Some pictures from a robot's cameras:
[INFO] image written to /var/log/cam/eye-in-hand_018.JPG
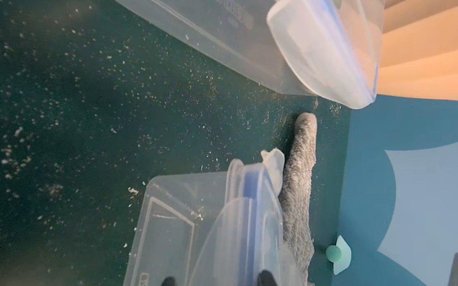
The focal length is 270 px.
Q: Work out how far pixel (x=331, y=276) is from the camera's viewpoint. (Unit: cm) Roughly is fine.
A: 59 cm
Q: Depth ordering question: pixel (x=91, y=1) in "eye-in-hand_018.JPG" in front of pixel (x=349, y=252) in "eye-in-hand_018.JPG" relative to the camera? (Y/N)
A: Y
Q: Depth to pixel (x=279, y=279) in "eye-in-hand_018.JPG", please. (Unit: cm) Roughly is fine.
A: 12 cm
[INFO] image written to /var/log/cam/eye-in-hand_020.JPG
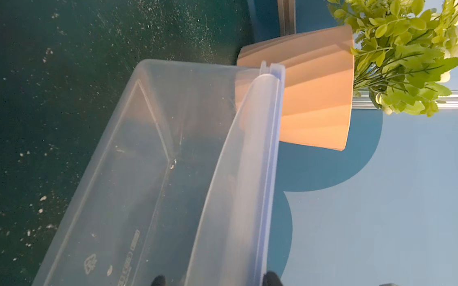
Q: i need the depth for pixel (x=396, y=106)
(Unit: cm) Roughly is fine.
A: 44 cm
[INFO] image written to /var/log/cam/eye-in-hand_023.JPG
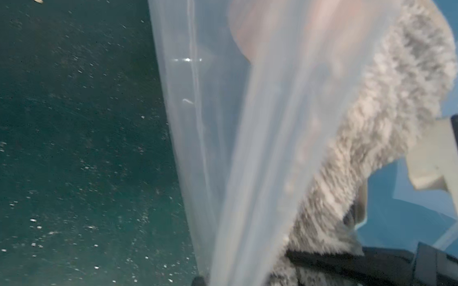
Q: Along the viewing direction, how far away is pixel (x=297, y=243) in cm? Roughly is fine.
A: 18 cm
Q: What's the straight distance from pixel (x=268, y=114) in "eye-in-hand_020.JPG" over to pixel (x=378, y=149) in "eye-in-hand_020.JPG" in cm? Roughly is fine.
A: 67 cm
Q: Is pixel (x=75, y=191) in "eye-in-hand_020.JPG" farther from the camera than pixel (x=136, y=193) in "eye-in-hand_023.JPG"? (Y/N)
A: N
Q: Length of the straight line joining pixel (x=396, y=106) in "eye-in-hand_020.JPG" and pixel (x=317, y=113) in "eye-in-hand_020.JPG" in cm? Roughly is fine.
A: 15 cm
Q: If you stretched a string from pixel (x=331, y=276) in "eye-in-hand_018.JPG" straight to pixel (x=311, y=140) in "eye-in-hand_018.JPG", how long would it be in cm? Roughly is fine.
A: 39 cm
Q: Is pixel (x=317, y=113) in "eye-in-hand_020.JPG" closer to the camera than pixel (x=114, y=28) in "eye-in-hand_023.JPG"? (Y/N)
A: N
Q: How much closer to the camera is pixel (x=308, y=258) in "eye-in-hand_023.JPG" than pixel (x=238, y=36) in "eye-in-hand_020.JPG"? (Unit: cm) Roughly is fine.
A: 27 cm
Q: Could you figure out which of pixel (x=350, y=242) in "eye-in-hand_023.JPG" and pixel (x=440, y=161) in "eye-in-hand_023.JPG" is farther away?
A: pixel (x=350, y=242) in "eye-in-hand_023.JPG"
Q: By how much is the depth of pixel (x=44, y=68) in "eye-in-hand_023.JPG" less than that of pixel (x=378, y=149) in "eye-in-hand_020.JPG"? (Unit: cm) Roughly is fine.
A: 45 cm
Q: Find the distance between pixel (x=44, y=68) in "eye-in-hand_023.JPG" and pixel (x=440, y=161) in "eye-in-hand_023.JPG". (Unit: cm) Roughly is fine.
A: 31 cm
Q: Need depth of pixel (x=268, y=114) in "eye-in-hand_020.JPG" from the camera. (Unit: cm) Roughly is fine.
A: 13 cm
